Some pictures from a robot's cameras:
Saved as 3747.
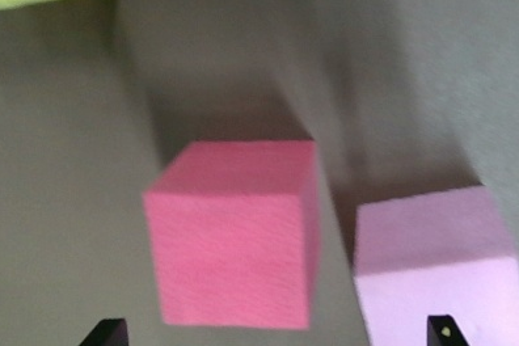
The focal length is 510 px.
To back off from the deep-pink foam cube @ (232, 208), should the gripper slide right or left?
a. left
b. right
b.
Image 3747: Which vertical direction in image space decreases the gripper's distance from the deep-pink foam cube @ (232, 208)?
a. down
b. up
b.
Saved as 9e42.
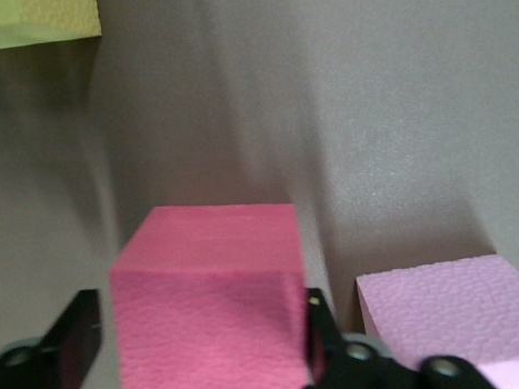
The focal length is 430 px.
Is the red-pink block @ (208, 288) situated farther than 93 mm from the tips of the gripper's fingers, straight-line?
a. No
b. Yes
a.
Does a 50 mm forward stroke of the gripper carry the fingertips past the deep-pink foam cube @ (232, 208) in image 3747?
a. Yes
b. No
a.
